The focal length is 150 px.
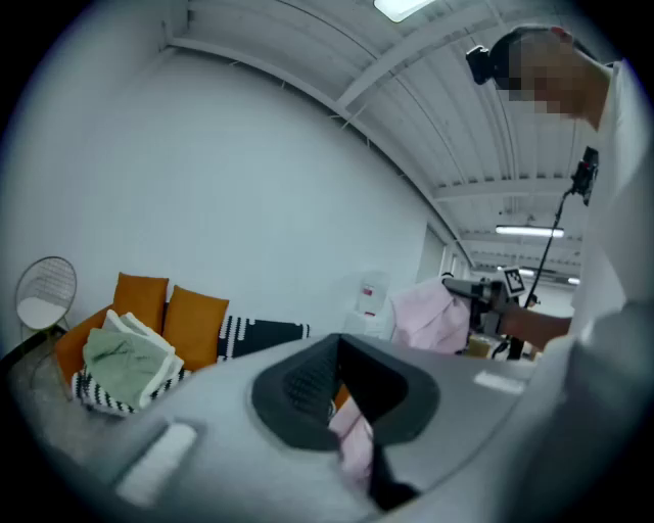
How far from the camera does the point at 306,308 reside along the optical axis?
4.703ft

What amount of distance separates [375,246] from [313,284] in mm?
901

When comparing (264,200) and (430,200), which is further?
(430,200)

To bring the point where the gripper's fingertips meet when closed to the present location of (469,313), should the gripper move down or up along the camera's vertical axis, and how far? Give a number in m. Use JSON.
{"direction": "down", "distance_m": 0.055}

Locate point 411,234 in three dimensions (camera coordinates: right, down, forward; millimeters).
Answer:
(1239, -414, 2224)

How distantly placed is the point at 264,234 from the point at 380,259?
138.5 cm

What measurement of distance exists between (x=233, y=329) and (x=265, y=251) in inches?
26.76

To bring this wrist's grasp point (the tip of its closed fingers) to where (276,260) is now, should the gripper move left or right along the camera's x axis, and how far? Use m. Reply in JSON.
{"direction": "left", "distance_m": 0.476}

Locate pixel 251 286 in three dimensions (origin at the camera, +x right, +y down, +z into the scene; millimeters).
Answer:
(-654, 211, 1176)

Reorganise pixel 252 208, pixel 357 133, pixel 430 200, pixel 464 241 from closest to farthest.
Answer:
1. pixel 252 208
2. pixel 357 133
3. pixel 430 200
4. pixel 464 241

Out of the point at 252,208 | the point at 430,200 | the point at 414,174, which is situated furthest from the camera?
the point at 430,200

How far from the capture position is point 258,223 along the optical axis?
116.0 cm

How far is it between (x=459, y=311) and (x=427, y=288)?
3.30 inches

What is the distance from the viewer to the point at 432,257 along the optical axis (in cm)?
303.2

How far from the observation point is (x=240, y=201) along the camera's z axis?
106.8cm

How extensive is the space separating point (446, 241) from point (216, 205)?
171.14 inches

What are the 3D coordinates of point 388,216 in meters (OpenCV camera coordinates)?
(0.756, -0.595, 1.924)

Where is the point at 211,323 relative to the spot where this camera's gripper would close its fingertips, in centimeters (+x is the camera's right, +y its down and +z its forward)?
(-83.7, 37.7, 75.0)

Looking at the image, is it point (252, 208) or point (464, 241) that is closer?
point (252, 208)

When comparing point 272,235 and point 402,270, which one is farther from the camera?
point 402,270

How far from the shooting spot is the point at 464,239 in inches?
120.79

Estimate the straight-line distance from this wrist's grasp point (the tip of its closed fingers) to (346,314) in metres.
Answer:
1.693

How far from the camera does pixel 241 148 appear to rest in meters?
0.996

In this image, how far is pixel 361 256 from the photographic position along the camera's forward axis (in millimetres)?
1729

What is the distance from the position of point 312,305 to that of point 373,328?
2.176 ft

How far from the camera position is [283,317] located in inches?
52.20

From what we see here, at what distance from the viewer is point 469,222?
8.527 ft
